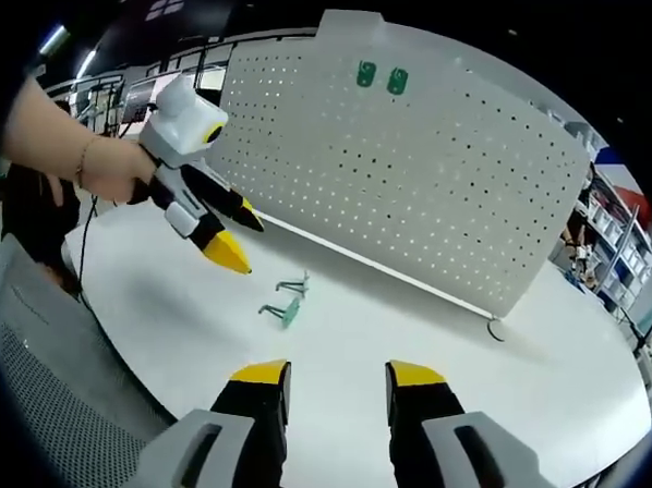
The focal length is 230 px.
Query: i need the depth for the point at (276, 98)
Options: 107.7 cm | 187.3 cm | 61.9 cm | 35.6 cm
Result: 35.6 cm
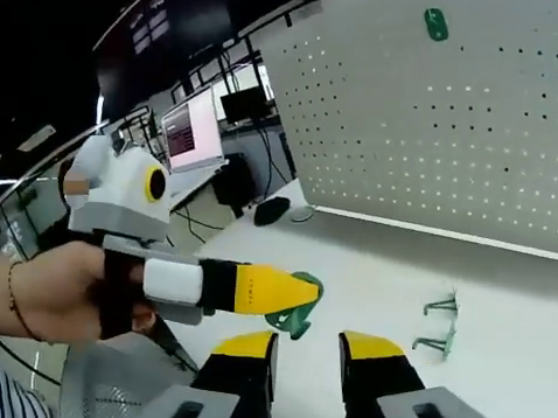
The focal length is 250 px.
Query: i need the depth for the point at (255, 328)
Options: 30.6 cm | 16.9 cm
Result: 30.6 cm
